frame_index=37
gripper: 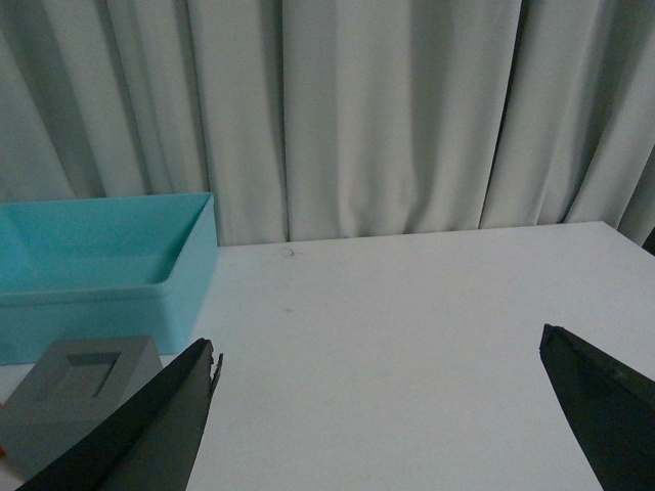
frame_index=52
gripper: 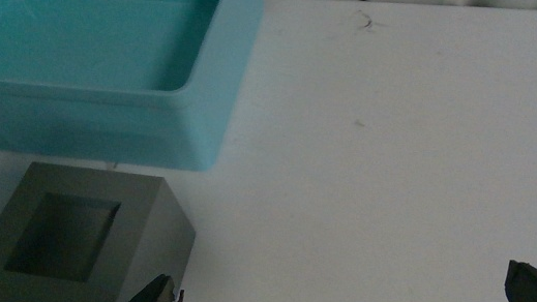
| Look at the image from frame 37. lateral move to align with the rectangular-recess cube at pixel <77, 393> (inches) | left: 8.4 |
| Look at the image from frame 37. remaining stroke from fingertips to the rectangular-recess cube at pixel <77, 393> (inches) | 5.9 |
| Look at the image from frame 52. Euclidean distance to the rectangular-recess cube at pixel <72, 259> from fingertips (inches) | 7.3 |
